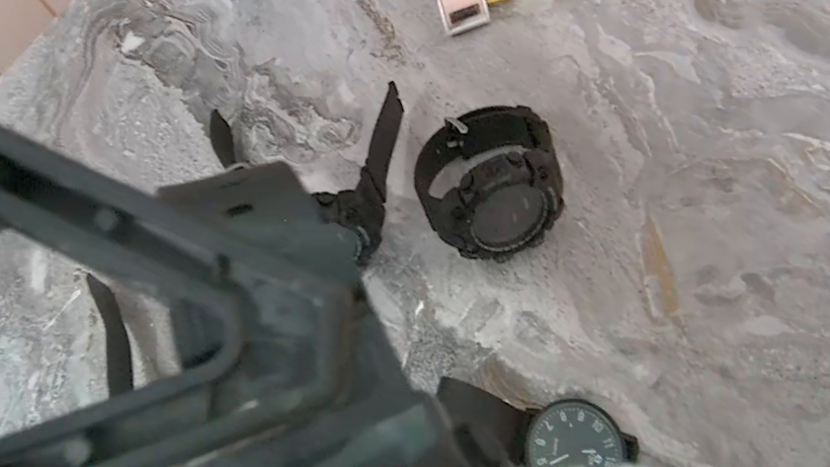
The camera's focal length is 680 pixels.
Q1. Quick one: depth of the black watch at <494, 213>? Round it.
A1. 0.32m

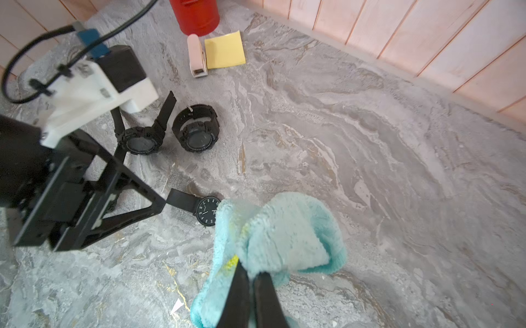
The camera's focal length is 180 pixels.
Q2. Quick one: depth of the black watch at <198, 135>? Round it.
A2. 0.28m

